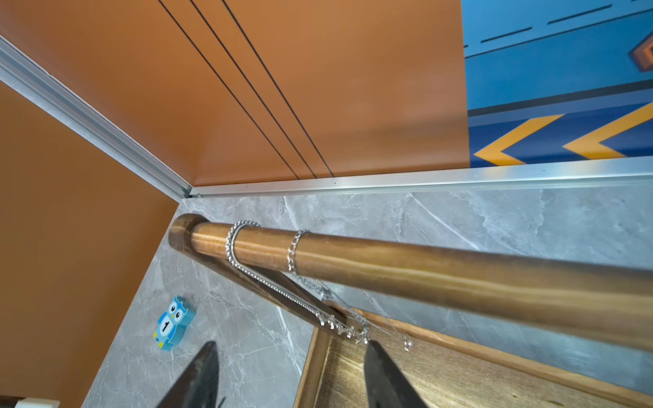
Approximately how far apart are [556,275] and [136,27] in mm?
435

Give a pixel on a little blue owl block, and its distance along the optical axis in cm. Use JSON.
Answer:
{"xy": [172, 322], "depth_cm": 43.0}

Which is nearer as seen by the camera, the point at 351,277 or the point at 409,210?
the point at 351,277

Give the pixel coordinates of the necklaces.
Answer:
(234, 251)

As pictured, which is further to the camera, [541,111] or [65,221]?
[65,221]

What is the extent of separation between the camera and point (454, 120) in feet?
1.128

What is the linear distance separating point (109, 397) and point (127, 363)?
51mm

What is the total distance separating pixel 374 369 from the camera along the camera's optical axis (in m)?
0.088

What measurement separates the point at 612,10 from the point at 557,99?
7.9cm

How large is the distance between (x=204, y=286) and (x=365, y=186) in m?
0.317

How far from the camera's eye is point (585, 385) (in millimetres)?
232

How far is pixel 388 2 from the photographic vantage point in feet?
0.816

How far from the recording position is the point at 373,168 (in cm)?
45.3

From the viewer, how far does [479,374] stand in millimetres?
275

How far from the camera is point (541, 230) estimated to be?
1.041 ft

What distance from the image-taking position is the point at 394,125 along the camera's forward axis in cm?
36.9

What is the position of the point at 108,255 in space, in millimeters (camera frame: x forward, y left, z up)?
(521, 455, -100)

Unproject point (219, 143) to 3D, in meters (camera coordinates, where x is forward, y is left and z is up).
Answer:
(0.483, 0.198, 0.104)

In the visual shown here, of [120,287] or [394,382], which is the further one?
[120,287]
